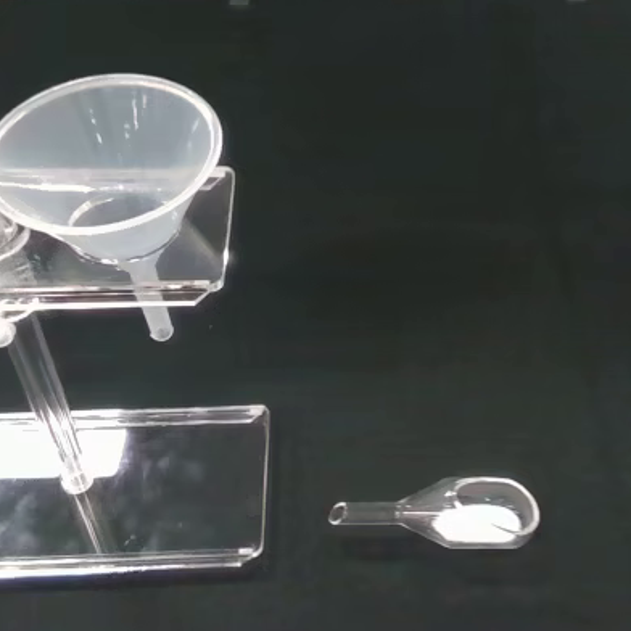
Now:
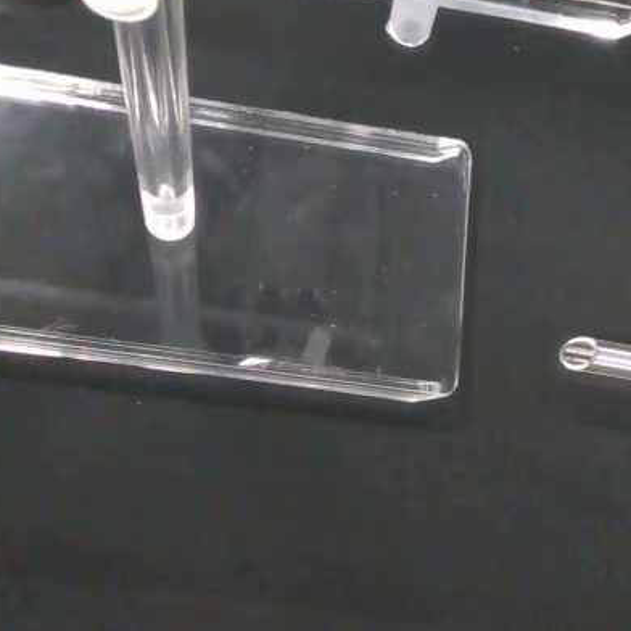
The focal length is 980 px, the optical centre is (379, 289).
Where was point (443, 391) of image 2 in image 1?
[253, 554]
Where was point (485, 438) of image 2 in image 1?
[284, 578]
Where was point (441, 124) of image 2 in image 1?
[252, 399]
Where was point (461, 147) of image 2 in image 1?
[263, 409]
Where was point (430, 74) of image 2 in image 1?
[244, 372]
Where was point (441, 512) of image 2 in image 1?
[256, 627]
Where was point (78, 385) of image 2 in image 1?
[23, 587]
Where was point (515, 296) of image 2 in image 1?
[302, 490]
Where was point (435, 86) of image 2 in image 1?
[247, 378]
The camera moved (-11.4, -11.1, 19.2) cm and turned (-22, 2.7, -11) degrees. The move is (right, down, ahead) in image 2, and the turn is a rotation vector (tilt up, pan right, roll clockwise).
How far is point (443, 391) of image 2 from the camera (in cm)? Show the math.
Match in image 1: (253, 554)
Lens distortion: small
With the camera's turn undone = (253, 554) rotated by (22, -2.7, 11) degrees = (197, 141)
Shift in y = 141 - 391 = -250 px
Pixels from centre = 141 - 289 = -148 px
Depth = (focal length · move down - pixels from centre · move ahead) / shift = (980 · (-11.1) - (-148) · 19.2) / (-250) = (-10878 - (-2841.6)) / (-250) = -8036.4 / (-250) = 32.1 cm
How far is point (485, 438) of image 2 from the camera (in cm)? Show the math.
Match in image 1: (284, 578)
Lens distortion: small
With the camera's turn undone = (284, 578) rotated by (22, -2.7, 11) degrees = (224, 169)
Shift in y = 169 - 438 = -269 px
Pixels from centre = 169 - 289 = -120 px
Depth = (focal length · move down - pixels from centre · move ahead) / shift = (980 · (-11.1) - (-120) · 19.2) / (-269) = (-10878 - (-2304)) / (-269) = -8574 / (-269) = 31.9 cm
